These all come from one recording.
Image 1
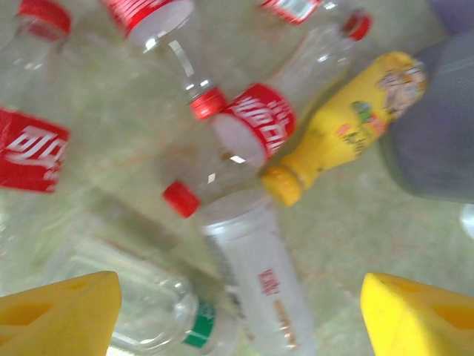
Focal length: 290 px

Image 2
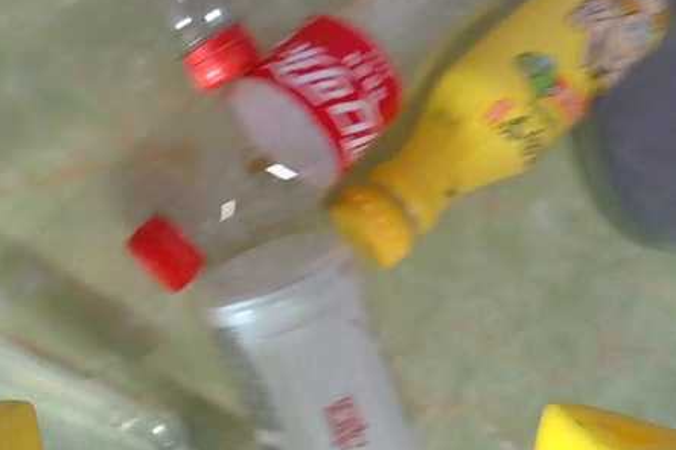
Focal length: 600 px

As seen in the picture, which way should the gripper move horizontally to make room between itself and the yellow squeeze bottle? Left.
